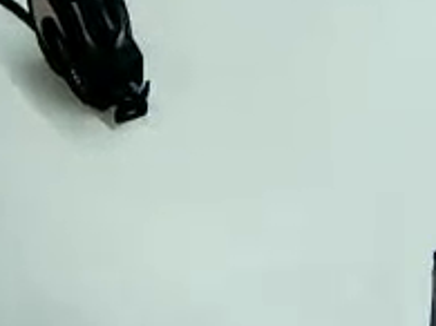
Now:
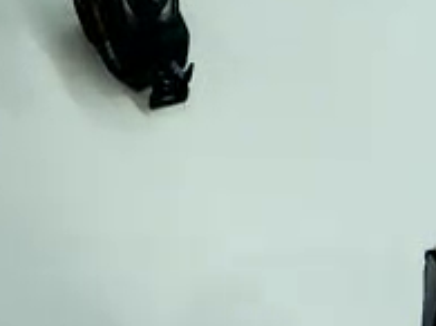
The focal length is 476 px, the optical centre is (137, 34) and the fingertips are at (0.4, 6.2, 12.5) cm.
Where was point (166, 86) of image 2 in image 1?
[127, 102]
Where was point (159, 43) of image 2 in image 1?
[118, 67]
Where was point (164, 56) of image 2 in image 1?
[122, 78]
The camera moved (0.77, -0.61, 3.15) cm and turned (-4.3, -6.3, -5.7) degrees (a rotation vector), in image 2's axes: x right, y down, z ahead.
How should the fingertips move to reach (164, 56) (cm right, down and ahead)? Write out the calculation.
Same point in image 1: (122, 78)
Lens distortion: small
Without the rotation = (122, 78) rotated by (4.3, 6.3, 5.7) degrees = (172, 43)
Parallax in y = 43 - 56 = -13 px
Pixels from centre = 43 - 34 = 9 px
Depth = (focal length * move down - pixels from centre * move ahead) / parallax = (476 * (-0.61) - 9 * 3.15) / (-13) = (-290.36 - 28.35) / (-13) = -318.71 / (-13) = 24.5 cm
Right of the camera = (x - centre x) * depth / focal length = (164 - 137) * 24.5 / 476 = 1.4 cm
Down from the camera = (y - centre y) * depth / focal length = (56 - 34) * 24.5 / 476 = 1.1 cm
Offset = (right, down, depth) - fingertips = (1.4, 1.1, 24.5) - (0.4, 6.2, 12.5) = (1.0, -5.1, 12.0) cm
Would the fingertips close on that exact spot? no
